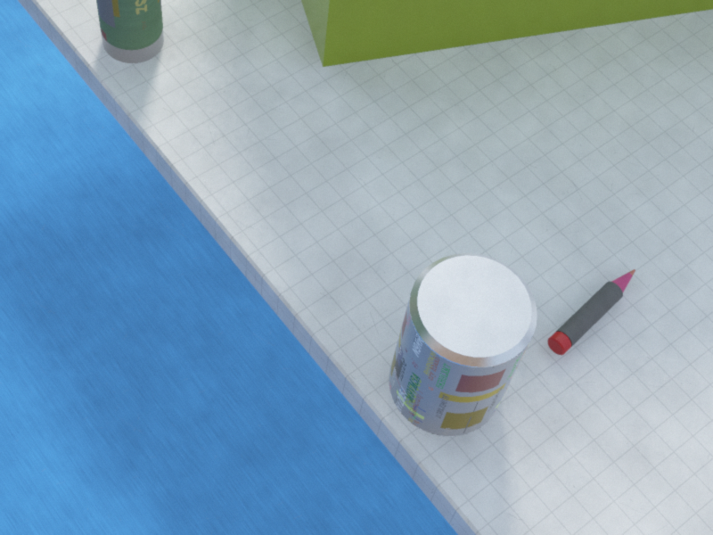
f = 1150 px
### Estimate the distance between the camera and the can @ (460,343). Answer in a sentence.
The camera is 641 mm from the can @ (460,343).

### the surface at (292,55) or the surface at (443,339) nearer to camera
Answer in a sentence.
The surface at (443,339) is the nearer one.

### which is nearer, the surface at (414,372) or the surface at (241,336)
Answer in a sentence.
The closer one is the surface at (414,372).

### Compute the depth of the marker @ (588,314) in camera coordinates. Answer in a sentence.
I'd estimate 770 mm.

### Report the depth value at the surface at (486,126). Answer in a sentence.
Its depth is about 862 mm.

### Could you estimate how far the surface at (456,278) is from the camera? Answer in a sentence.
That's 663 mm.

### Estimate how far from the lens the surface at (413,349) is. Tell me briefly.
Estimated at 664 mm.

